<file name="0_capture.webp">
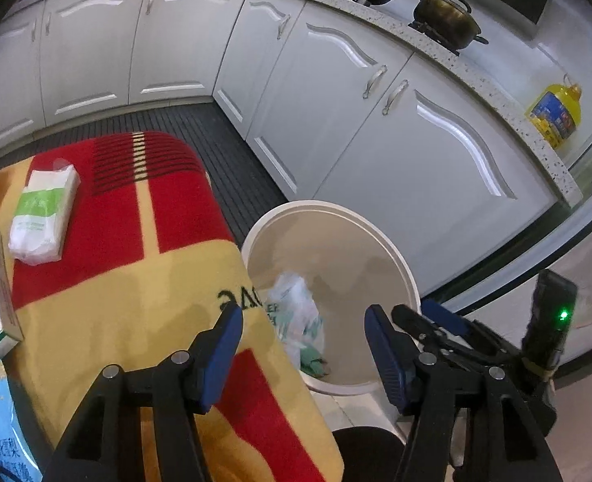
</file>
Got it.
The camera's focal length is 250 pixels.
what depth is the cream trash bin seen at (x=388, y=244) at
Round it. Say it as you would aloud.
Thirty-eight centimetres
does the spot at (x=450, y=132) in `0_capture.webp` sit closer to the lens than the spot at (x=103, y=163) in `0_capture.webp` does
No
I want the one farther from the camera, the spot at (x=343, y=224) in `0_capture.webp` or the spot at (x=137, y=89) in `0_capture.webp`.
The spot at (x=137, y=89) in `0_capture.webp`
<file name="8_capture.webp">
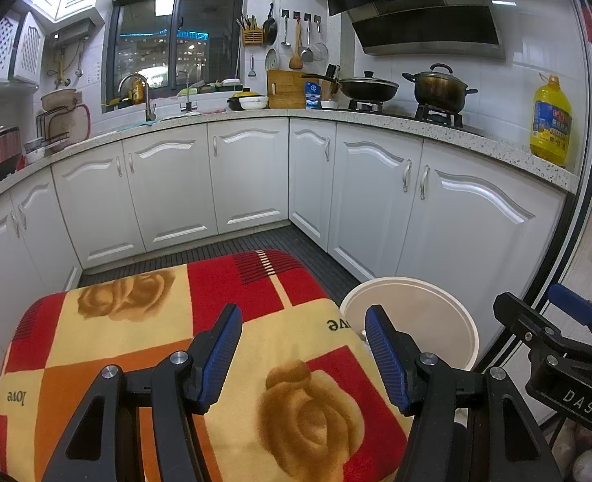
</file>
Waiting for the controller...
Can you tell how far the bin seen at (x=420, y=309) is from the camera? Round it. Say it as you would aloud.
Forty-nine centimetres
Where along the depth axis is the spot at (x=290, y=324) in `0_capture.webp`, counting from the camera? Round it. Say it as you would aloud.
Forty-one centimetres
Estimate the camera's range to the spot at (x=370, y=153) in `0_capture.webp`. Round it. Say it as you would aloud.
Sixty centimetres
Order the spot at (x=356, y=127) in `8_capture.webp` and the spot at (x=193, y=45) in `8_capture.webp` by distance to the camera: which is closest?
The spot at (x=356, y=127) in `8_capture.webp`
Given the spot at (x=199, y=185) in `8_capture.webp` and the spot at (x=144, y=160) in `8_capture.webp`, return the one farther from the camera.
The spot at (x=199, y=185) in `8_capture.webp`
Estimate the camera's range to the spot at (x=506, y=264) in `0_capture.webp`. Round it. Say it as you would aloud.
Thirty-eight centimetres
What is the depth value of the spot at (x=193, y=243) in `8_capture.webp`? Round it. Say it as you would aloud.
One hundred forty-two centimetres
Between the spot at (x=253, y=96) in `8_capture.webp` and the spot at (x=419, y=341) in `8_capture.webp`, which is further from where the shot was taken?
The spot at (x=253, y=96) in `8_capture.webp`
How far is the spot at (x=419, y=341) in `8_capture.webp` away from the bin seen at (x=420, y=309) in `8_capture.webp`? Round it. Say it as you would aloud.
Nine centimetres
